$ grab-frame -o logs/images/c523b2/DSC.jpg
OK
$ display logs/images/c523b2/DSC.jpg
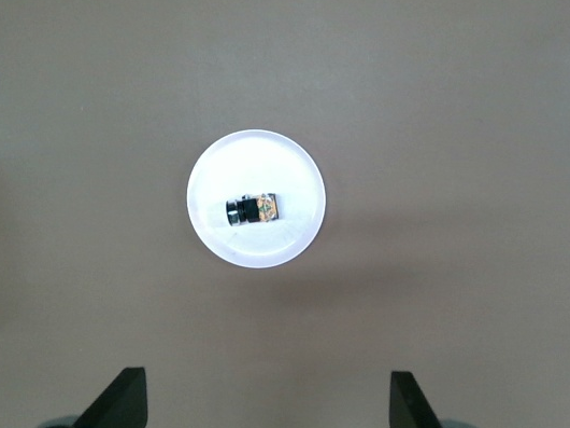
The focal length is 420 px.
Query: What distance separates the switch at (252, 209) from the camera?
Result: 22.0 inches.
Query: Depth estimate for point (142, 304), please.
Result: 24.0 inches.
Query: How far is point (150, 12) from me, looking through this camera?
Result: 21.6 inches.
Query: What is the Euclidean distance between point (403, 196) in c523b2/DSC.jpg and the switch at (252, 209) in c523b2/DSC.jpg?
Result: 8.1 inches.
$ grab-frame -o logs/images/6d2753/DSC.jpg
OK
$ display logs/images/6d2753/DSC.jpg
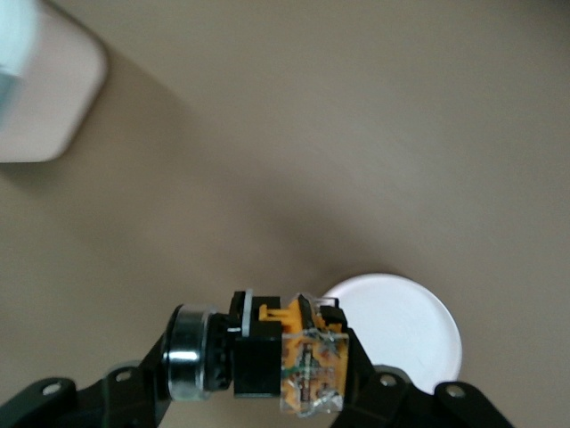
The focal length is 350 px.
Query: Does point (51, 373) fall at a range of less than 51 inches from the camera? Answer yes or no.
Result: Yes.
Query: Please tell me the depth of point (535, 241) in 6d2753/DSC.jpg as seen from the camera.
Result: 15.8 inches.
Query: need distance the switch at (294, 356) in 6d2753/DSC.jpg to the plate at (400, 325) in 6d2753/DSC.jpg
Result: 14.0 inches.
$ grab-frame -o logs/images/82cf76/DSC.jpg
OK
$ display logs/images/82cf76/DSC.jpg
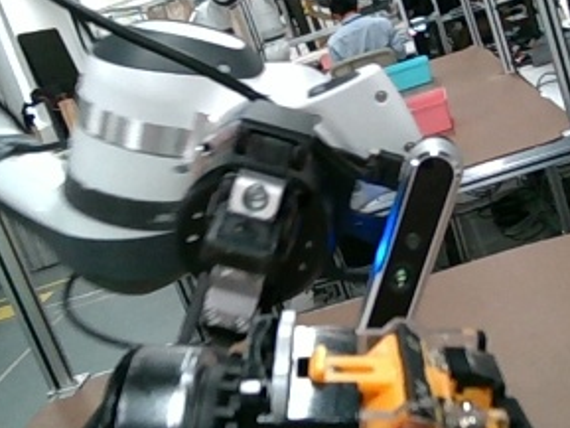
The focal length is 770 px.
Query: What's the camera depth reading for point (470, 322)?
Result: 46.8 inches.
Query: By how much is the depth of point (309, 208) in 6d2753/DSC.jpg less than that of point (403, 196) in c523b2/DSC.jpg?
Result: 5.0 inches.
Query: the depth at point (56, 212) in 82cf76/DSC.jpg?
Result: 17.4 inches.
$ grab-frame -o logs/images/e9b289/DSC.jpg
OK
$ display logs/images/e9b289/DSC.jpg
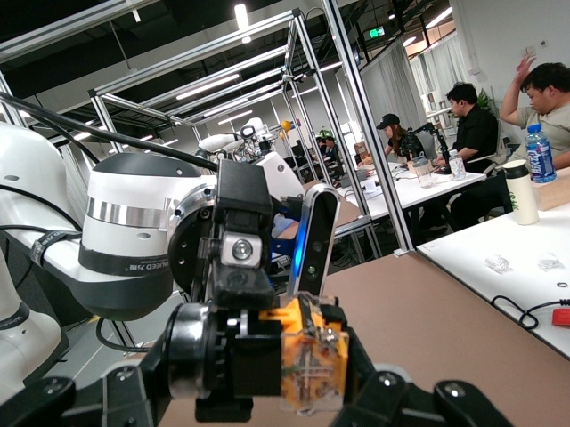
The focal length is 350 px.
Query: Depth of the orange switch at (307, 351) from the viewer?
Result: 4.7 inches.
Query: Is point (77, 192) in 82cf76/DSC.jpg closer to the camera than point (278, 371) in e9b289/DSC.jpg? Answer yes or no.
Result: No.
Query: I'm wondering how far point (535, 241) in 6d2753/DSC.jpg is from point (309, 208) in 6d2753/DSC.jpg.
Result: 10.6 inches.
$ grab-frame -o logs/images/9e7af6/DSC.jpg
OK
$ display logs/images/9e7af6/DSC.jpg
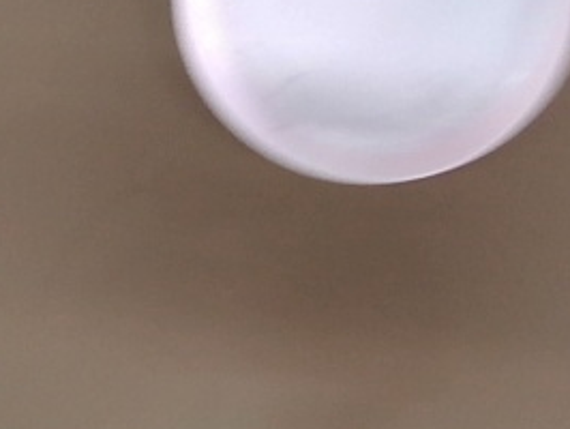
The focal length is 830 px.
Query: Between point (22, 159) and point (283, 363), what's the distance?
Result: 7.7 inches.
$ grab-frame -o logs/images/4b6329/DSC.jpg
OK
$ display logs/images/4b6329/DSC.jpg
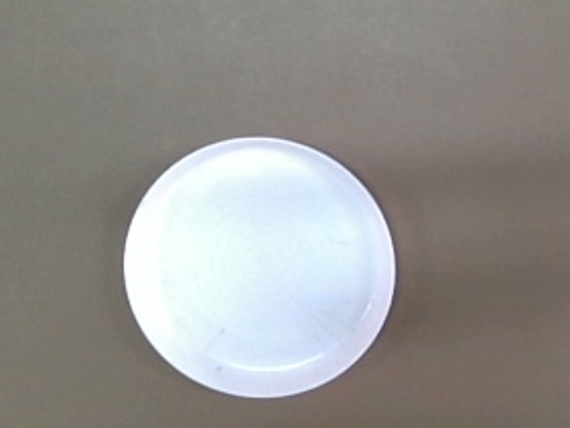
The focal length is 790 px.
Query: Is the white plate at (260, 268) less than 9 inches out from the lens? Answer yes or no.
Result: No.
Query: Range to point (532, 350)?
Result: 22.1 inches.
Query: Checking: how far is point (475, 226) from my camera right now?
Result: 21.6 inches.
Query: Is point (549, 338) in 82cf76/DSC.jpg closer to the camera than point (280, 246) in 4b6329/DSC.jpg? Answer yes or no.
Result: No.
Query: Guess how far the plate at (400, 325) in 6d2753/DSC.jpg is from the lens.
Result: 17.1 inches.
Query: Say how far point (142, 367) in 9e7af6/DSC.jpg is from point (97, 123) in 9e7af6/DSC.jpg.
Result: 6.5 inches.
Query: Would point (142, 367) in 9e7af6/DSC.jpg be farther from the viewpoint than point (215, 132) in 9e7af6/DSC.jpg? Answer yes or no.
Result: Yes.
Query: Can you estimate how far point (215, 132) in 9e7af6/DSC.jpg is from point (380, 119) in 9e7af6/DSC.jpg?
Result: 3.4 inches.
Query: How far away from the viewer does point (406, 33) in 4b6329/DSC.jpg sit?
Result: 20.9 inches.
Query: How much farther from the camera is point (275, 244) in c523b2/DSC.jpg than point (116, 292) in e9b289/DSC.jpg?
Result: 10.2 inches.
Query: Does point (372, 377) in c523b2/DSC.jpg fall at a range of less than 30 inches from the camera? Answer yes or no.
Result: Yes.
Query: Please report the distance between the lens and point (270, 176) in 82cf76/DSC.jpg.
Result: 15.2 inches.
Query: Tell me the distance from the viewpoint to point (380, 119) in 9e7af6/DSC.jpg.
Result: 16.8 inches.
